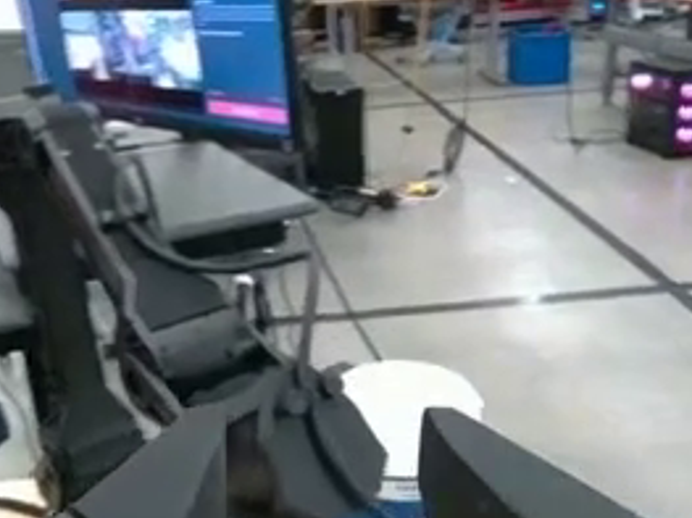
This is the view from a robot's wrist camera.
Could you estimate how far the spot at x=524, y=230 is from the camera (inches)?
162.4 in
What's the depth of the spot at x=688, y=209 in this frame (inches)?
169.8 in
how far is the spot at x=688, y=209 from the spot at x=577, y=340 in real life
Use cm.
156.9 cm
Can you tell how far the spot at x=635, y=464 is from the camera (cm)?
240.1 cm
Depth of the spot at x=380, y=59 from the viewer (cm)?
681.6 cm
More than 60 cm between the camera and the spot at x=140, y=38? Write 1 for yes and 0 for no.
1
